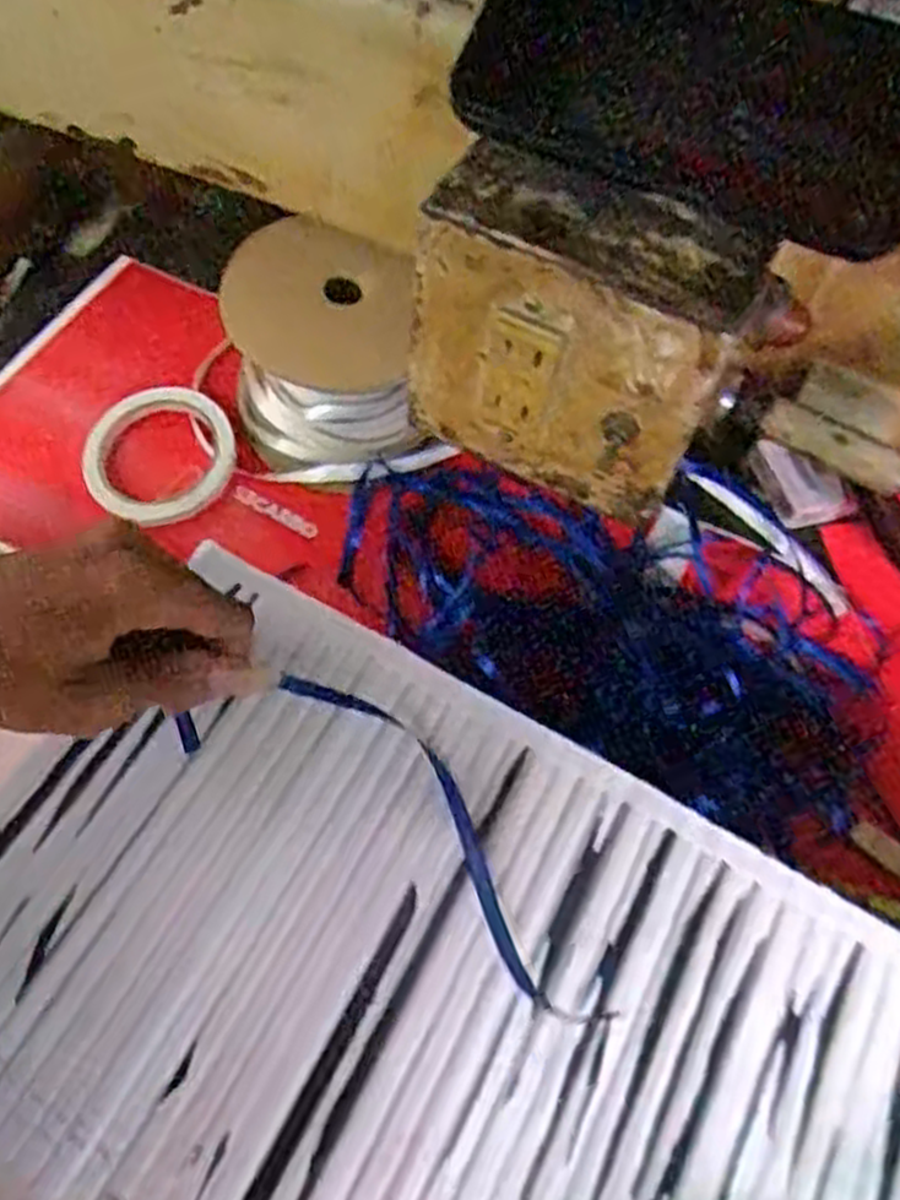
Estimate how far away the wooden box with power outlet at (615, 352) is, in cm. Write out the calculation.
Edges: (419, 229), (734, 367)
True size ≈ 13.8 cm
Apparent size = sqrt((734 - 419)^2 + (367 - 229)^2) = 344 px
Focal length ≈ 980 px
Distance from the camera = focal length * true size / apparent size = 980 * 13.8 / 344 = 39.3 cm
